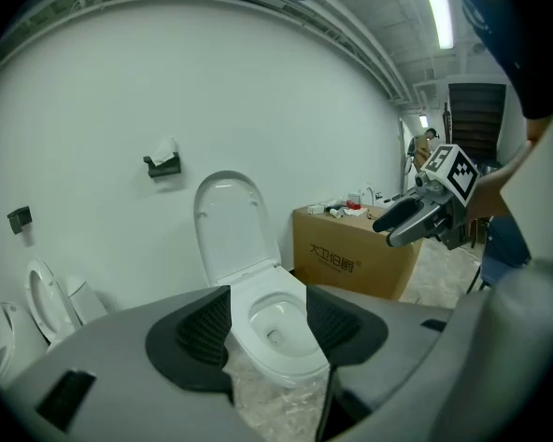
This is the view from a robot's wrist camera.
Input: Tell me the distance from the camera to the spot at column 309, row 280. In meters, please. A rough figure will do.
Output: roughly 1.13m
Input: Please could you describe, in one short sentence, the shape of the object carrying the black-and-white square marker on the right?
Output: It is shaped like a cube.
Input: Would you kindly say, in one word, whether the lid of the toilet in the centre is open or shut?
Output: Open
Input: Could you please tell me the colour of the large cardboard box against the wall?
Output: Brown
